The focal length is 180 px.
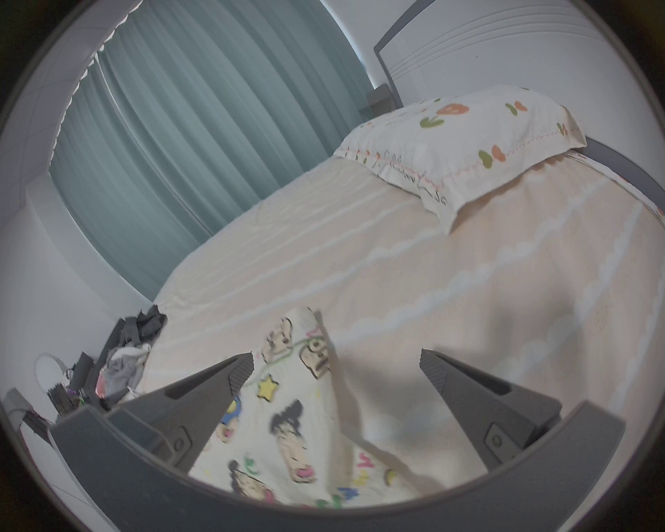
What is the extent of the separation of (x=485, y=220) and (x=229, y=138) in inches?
56.54

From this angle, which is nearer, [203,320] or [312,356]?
[312,356]

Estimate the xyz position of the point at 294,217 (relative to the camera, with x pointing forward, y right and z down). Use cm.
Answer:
(43.2, -9.3, -12.1)

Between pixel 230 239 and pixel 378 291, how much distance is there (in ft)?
2.33

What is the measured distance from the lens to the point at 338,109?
992 millimetres

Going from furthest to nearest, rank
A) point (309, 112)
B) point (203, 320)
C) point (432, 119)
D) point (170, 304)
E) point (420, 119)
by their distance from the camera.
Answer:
point (309, 112), point (170, 304), point (203, 320), point (420, 119), point (432, 119)

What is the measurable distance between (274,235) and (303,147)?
3.268 feet

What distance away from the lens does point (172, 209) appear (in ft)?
3.78

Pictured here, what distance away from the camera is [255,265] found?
0.35m

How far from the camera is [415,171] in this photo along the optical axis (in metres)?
0.20

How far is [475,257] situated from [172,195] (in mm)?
1802

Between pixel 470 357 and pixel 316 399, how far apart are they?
0.11 metres

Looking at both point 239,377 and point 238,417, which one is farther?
point 238,417

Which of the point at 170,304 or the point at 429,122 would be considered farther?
the point at 170,304

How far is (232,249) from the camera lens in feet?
1.78

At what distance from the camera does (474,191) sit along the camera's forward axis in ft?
0.48

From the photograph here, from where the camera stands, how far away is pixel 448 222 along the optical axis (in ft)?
0.53

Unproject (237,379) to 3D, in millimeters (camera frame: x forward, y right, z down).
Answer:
(72, -45, 54)

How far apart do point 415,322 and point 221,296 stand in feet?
1.19

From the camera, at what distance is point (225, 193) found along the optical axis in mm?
1183

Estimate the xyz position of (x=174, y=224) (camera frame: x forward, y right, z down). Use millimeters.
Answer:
(1233, -1378, -364)

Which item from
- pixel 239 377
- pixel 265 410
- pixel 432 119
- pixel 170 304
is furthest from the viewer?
pixel 170 304

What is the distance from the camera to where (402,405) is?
0.09 metres
